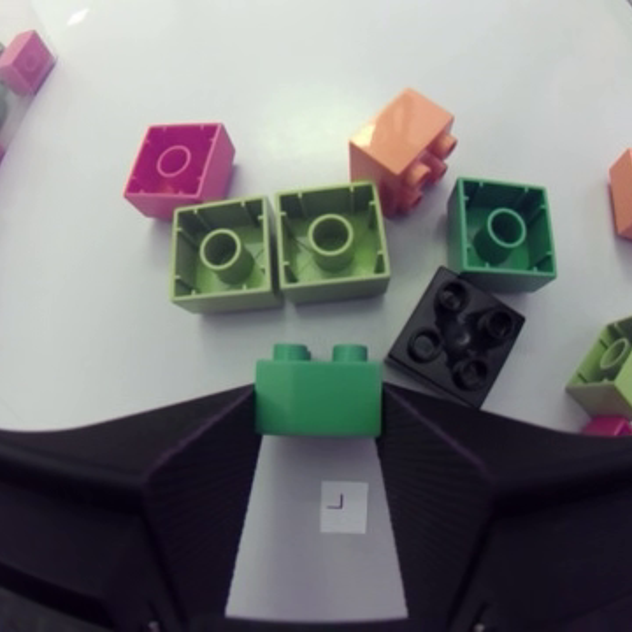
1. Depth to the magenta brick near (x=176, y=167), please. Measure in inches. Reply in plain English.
The magenta brick near (x=176, y=167) has a depth from the camera of 5 inches.
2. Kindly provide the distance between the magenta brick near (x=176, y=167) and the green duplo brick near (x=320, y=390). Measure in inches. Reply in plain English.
Measured in 3D, the distance from the magenta brick near (x=176, y=167) to the green duplo brick near (x=320, y=390) is 4 inches.
